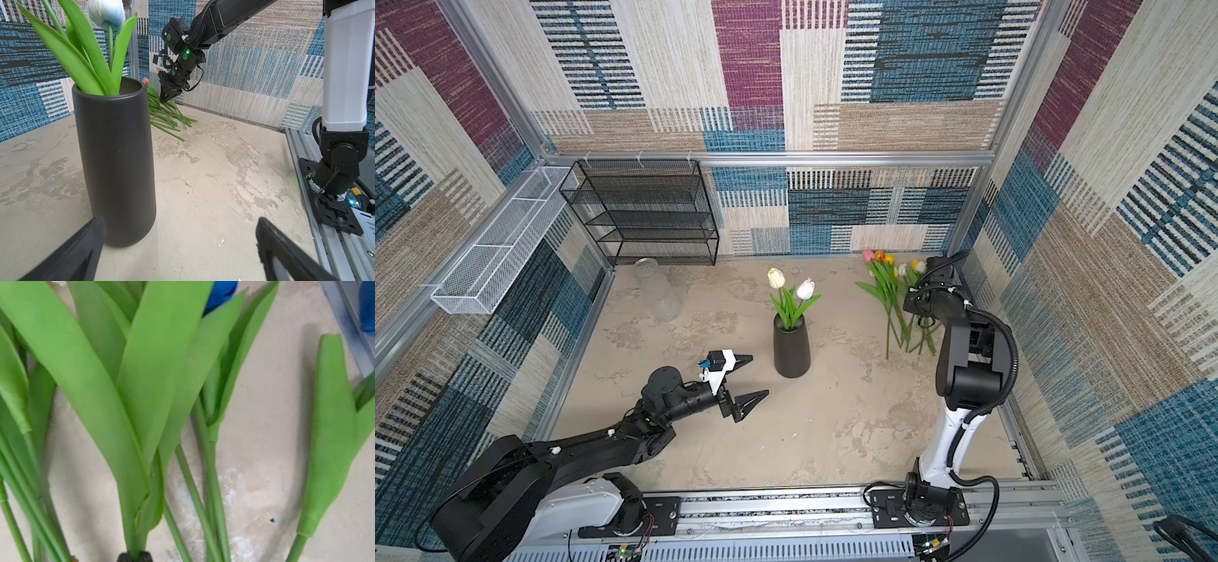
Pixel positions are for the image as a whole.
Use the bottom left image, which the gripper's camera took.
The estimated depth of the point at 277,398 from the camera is 16.7cm.
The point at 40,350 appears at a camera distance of 9.1cm.
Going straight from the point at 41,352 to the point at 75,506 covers 9.5cm.
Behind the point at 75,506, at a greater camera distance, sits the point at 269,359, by 2.7cm.
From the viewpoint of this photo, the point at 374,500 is 16.6cm away.
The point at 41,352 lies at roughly 9.1cm from the camera.
